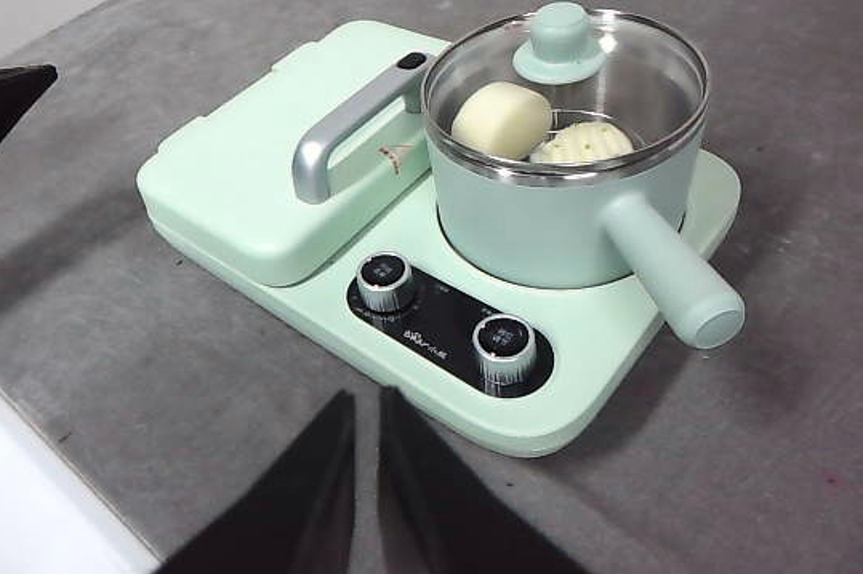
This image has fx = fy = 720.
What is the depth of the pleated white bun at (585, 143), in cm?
39.3
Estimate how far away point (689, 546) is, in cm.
36.1
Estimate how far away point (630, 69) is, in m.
0.43
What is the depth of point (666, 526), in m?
0.37
